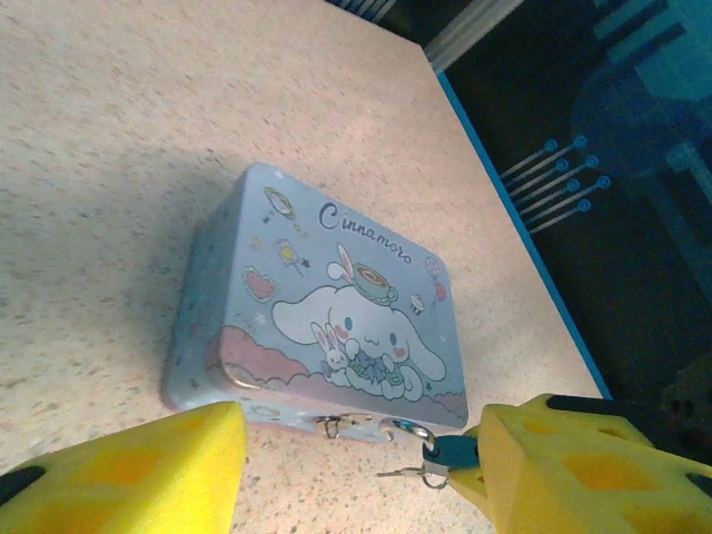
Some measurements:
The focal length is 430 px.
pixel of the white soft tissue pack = Not in this picture
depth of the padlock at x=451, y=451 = 16 cm
